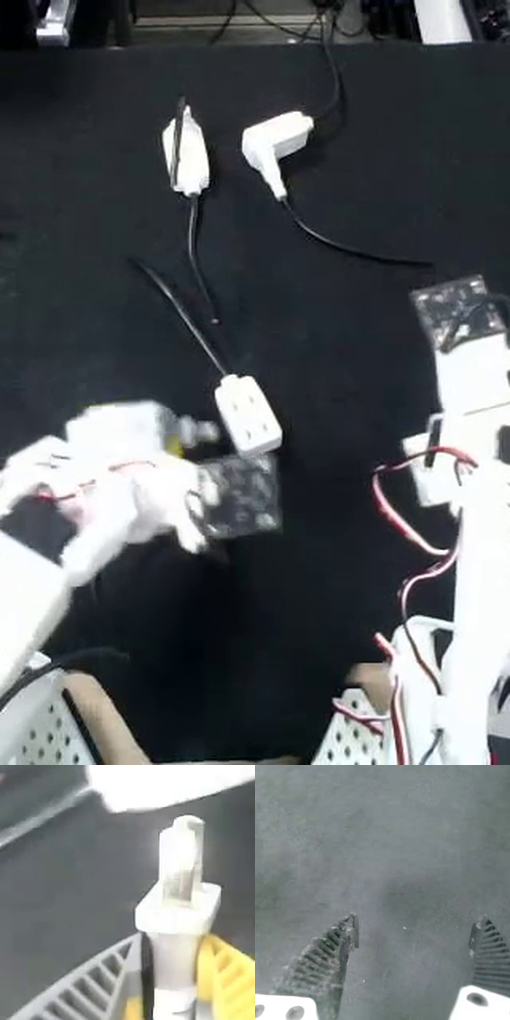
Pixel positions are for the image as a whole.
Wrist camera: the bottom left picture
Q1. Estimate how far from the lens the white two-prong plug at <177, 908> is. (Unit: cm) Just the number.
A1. 12.4

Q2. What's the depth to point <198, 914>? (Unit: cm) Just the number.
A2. 12.2

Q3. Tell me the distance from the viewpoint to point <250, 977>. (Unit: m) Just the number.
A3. 0.115

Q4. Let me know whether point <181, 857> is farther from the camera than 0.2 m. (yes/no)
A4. No

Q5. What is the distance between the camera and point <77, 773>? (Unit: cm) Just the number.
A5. 19.8

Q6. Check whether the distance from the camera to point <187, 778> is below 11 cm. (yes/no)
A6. No

